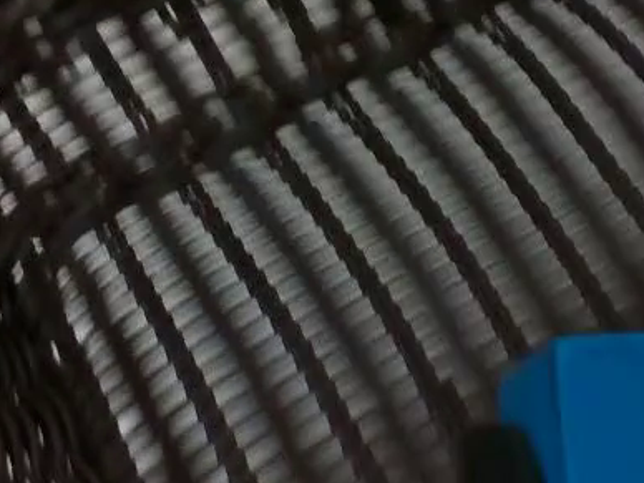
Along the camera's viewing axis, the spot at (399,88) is 36.1 cm out.
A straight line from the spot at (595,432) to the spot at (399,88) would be 28.0 cm long.
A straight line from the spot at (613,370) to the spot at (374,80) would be 28.0 cm long.
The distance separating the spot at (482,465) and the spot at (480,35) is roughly 28.5 cm.
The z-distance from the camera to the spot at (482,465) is 10.4 cm.
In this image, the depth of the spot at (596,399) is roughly 9.2 cm.
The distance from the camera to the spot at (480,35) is 36.8 cm.
